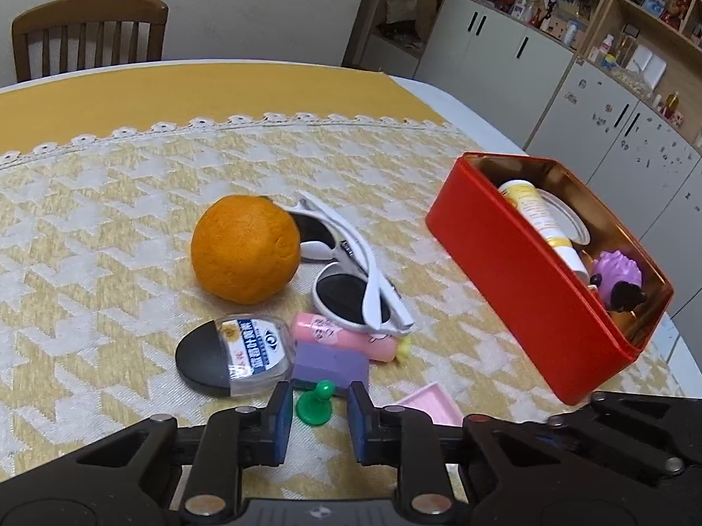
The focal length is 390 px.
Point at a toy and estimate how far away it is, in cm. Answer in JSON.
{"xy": [316, 363], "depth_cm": 16.5}
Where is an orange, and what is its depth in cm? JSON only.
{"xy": [244, 240], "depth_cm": 16.2}
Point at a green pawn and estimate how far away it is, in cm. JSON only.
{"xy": [316, 403], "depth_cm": 15.9}
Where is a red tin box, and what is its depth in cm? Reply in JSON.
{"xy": [579, 345], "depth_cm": 18.9}
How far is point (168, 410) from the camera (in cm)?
15.1
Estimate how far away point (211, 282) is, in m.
0.17
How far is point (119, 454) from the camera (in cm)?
7.9
